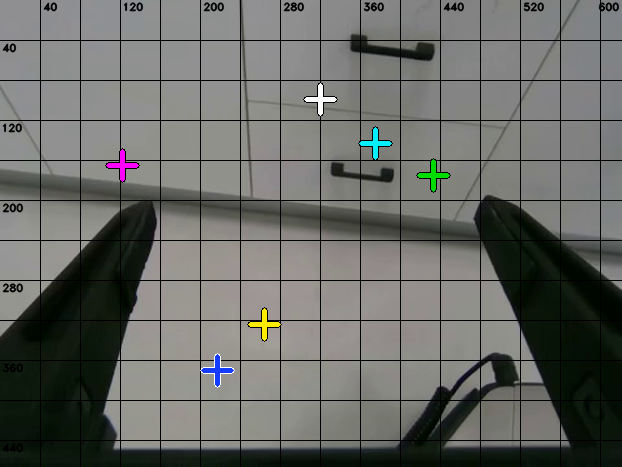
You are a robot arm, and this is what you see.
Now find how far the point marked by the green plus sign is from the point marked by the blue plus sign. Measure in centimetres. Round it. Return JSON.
{"answer_cm": 46}
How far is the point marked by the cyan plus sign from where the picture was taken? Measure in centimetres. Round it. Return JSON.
{"answer_cm": 64}
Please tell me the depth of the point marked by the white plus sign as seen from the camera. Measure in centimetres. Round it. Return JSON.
{"answer_cm": 59}
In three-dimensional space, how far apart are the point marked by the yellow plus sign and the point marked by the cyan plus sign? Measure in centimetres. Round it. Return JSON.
{"answer_cm": 34}
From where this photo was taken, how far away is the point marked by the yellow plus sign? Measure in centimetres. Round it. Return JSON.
{"answer_cm": 71}
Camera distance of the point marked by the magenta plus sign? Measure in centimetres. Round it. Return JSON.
{"answer_cm": 72}
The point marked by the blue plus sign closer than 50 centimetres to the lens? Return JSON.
{"answer": false}
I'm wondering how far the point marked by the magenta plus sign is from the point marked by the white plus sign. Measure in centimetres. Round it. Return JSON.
{"answer_cm": 37}
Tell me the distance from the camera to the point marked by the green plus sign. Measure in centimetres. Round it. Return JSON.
{"answer_cm": 68}
